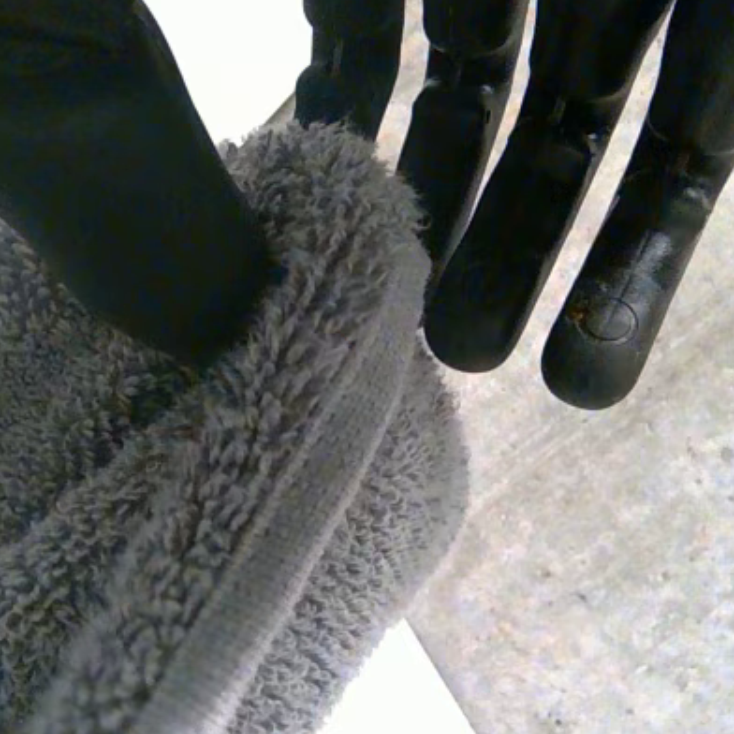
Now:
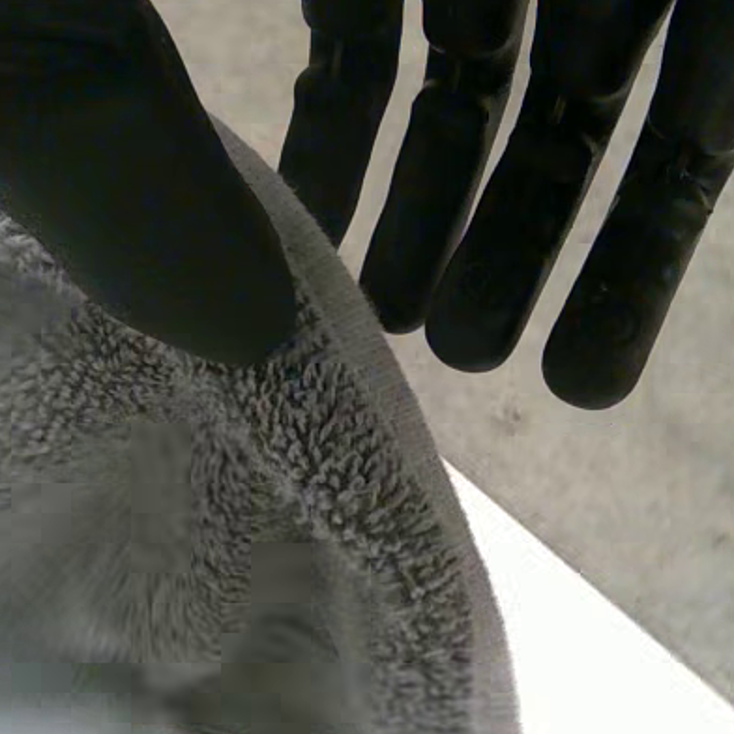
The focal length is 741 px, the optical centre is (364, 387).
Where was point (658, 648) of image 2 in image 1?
out of view
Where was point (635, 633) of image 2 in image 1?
out of view
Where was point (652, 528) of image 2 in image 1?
out of view
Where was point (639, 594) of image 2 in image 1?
out of view
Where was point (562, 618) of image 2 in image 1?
out of view
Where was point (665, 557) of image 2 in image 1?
out of view
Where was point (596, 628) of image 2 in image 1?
out of view
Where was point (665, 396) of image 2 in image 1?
out of view
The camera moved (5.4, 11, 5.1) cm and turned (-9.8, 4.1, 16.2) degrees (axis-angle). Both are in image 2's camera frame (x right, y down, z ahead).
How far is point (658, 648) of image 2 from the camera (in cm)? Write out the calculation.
Same point in image 1: out of view, so can't triangulate
Estimated depth: about 63.5 cm
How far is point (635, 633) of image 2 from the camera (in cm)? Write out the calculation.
Same point in image 1: out of view, so can't triangulate
Estimated depth: about 63.2 cm
